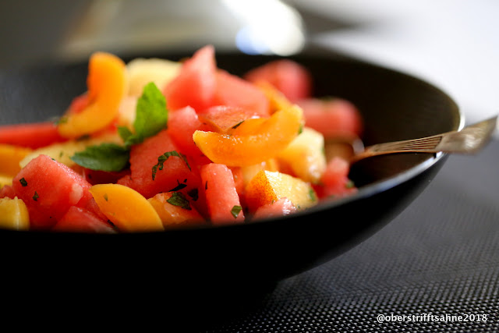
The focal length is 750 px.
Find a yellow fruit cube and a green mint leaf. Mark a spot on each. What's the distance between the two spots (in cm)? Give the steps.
Yellow fruit cube: pixel (305, 156), depth ≈ 43.7 cm
Green mint leaf: pixel (103, 157), depth ≈ 41.7 cm
Gap in the image plane ≈ 11.3 cm
Depth gap = 43.7 - 41.7 = 2.0 cm
Distance = √(gap in the image plane² + depth gap²) = √(11.3² + 2.0²) = 11.5 cm
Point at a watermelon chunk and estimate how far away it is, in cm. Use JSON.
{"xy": [162, 175], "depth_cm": 39.2}
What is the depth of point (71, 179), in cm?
38.3
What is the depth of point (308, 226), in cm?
32.7
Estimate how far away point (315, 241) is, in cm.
33.9
